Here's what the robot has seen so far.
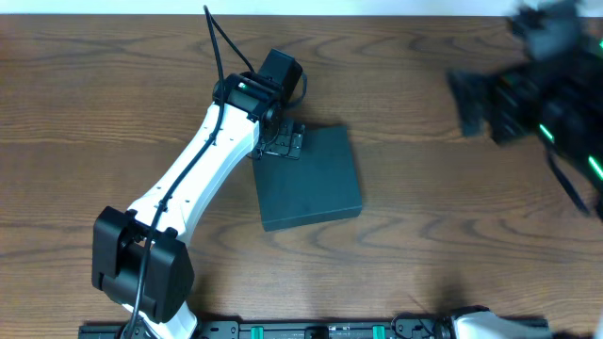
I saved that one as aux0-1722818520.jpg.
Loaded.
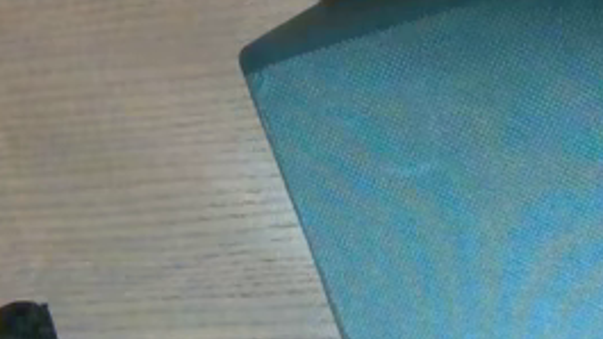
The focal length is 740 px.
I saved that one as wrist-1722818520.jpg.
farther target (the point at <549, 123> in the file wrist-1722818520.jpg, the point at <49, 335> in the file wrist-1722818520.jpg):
the point at <549, 123> in the file wrist-1722818520.jpg
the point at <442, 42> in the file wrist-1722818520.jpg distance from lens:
5 inches
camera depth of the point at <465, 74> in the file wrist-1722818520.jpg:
5 inches
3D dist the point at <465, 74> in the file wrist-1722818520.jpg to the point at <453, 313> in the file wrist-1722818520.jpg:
2 inches
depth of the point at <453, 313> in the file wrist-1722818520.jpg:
6 inches
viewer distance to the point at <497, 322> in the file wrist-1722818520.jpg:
6 inches
